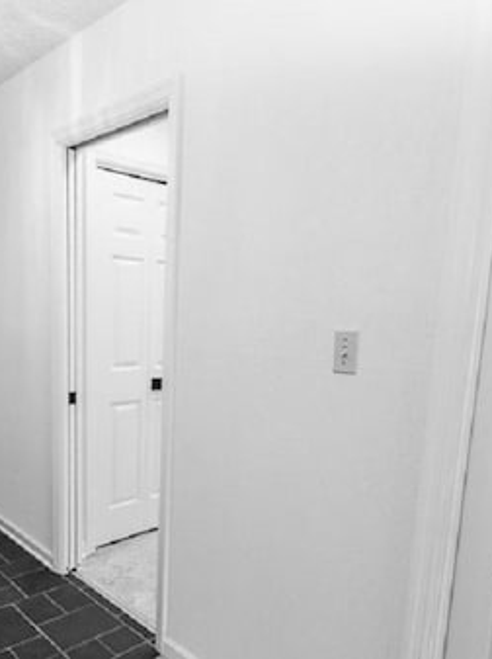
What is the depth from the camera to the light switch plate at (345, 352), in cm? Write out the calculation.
Opposite edges: (347, 330), (345, 375)
Physical size parallel to the image plane ≈ 12.2 cm
Size in the image = √((347 − 345)² + (375 − 330)²) = 45 px
Focal length ≈ 490 px
Depth = focal length × physical size / size in the image = 490 × 12.2 / 45 = 132.8 cm
